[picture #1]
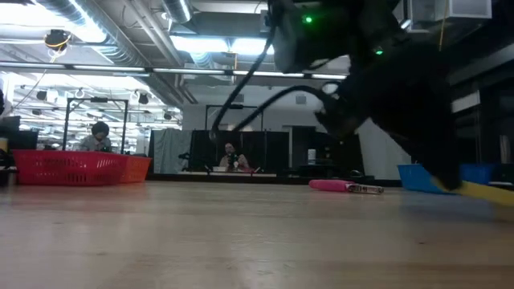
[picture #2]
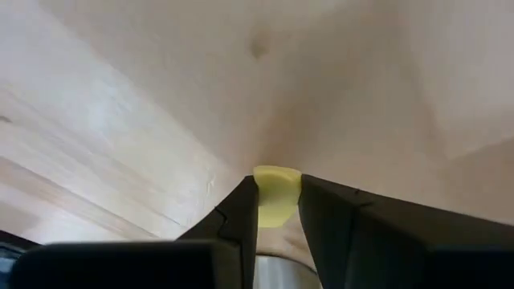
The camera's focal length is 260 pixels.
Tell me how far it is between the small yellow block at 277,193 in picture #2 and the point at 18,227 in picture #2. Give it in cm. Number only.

20.9

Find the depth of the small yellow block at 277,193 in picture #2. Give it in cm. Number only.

10.5

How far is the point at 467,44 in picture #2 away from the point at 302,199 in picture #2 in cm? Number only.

8.0

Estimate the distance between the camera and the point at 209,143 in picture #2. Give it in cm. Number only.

12.8

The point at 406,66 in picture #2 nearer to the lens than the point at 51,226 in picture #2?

yes

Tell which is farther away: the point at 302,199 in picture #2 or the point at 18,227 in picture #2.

point at 18,227 in picture #2

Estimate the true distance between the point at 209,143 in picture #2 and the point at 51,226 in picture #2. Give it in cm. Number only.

15.4

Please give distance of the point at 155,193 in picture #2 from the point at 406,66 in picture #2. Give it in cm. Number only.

14.4

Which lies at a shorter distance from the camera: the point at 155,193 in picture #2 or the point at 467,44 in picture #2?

point at 467,44 in picture #2

